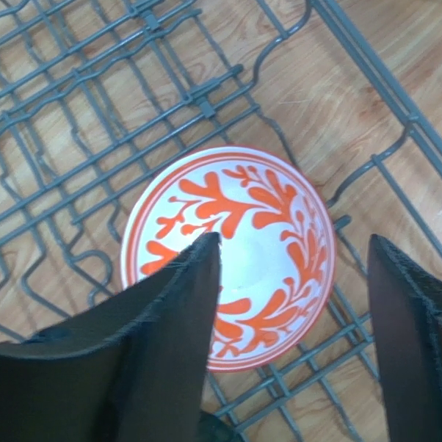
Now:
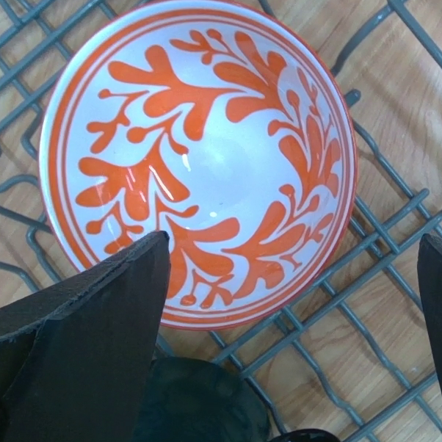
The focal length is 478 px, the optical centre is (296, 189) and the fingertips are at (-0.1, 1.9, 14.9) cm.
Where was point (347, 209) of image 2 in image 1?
[327, 294]
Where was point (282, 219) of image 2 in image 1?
[282, 302]
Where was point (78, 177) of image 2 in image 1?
[144, 253]
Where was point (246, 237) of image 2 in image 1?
[255, 313]
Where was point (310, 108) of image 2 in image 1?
[310, 224]
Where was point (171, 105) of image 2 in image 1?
[215, 212]
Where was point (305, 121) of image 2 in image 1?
[306, 233]
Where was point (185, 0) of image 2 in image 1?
[236, 147]
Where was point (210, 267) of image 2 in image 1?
[226, 332]
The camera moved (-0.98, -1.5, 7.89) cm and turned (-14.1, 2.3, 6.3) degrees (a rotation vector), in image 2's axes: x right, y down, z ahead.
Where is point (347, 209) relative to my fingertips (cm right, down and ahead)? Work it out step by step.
Match in image 1: (327, 294)
Lens distortion: small
Corrected for the turn = (327, 294) rotated by (14.1, -2.3, -6.3) degrees = (312, 172)
Shift in y = 172 - 209 = -37 px
Pixels from centre = 172 - 189 = -17 px
Depth = (focal length × move down - pixels from centre × move ahead) / shift = (478 × (-1.5) - (-17) × 7.89) / (-37) = (-717 - (-134.13)) / (-37) = -582.87 / (-37) = 15.8 cm
Right of the camera = (x - centre x) × depth / focal length = (347 - 296) × 15.8 / 478 = 1.7 cm
Down from the camera = (y - centre y) × depth / focal length = (209 - 189) × 15.8 / 478 = 0.7 cm
Offset = (right, down, depth) - fingertips = (1.7, 0.7, 15.8) - (-0.1, 1.9, 14.9) = (1.8, -1.2, 0.9) cm
Between the fingers? no
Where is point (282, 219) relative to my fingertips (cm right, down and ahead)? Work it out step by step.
Match in image 1: (282, 302)
Lens distortion: small
Corrected for the turn = (282, 302) rotated by (14.1, -2.3, -6.3) degrees = (269, 184)
Shift in y = 184 - 219 = -35 px
Pixels from centre = 184 - 189 = -5 px
Depth = (focal length × move down - pixels from centre × move ahead) / shift = (478 × (-1.5) - (-5) × 7.89) / (-35) = (-717 - (-39.45)) / (-35) = -677.55 / (-35) = 19.4 cm
Right of the camera = (x - centre x) × depth / focal length = (282 - 296) × 19.4 / 478 = -0.6 cm
Down from the camera = (y - centre y) × depth / focal length = (219 - 189) × 19.4 / 478 = 1.2 cm
Offset = (right, down, depth) - fingertips = (-0.6, 1.2, 19.4) - (-0.1, 1.9, 14.9) = (-0.5, -0.7, 4.5) cm
Between the fingers? no
